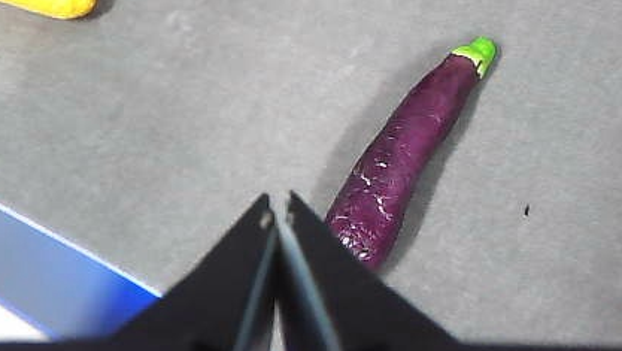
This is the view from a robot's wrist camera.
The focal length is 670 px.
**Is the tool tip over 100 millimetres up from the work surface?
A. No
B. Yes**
B.

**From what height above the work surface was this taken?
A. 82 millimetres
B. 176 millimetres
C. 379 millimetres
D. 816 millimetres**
C.

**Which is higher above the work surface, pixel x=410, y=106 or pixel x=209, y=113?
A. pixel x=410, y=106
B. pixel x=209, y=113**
A.

